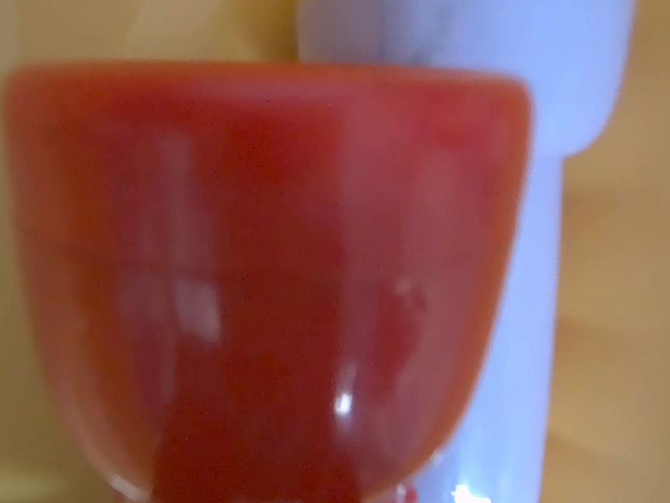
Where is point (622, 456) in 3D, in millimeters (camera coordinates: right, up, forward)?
(49, -34, 97)

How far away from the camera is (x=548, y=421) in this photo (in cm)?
10.5

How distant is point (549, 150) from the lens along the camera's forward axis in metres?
0.080

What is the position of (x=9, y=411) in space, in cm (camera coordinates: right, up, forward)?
(-5.5, -2.5, 7.9)

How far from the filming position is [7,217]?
76 millimetres

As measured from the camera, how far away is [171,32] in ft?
0.275

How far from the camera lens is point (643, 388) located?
94mm

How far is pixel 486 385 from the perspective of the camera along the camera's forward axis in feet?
0.286

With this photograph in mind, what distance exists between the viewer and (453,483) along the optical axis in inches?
3.42

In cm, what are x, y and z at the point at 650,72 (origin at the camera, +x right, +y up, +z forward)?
(4.6, 2.5, 8.8)

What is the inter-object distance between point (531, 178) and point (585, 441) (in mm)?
50

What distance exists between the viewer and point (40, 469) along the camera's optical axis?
0.083 m

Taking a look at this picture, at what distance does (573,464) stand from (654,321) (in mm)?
30

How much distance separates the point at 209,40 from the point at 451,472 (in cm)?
7.7

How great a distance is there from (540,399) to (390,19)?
0.063 meters

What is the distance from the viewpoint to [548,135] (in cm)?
7.8
